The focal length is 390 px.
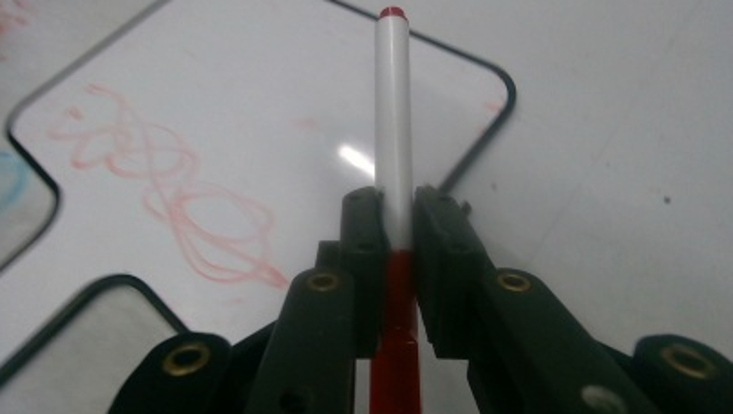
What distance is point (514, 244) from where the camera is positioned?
13.7 cm

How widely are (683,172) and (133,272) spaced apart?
0.673 feet

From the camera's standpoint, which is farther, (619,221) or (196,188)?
(196,188)

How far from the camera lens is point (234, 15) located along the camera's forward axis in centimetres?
21.3

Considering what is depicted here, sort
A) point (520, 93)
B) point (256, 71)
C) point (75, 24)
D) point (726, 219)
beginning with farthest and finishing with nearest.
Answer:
point (75, 24)
point (256, 71)
point (520, 93)
point (726, 219)

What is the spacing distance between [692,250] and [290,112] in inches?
6.20

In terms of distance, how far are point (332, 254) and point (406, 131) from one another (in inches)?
1.56

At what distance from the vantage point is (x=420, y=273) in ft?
0.292

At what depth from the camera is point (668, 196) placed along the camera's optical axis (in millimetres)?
138

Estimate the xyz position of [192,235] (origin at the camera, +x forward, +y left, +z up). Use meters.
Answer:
(0.151, 0.067, -0.011)

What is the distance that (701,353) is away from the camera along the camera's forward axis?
57 millimetres

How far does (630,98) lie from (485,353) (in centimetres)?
14.2

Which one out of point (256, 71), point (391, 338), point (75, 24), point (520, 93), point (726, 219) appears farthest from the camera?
point (75, 24)

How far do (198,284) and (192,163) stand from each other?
0.055 m

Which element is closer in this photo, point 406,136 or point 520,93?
point 406,136

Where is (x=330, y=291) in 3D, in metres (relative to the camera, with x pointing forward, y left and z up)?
(0.069, 0.006, -0.015)

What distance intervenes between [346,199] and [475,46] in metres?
0.124

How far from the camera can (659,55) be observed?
6.57 inches

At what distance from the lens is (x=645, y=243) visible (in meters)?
0.131

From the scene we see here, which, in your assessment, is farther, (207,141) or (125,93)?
(125,93)

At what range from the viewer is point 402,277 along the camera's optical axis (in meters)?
0.093

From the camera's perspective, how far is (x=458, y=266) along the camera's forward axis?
2.97 inches

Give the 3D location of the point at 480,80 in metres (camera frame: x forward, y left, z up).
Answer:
(0.169, -0.049, 0.054)
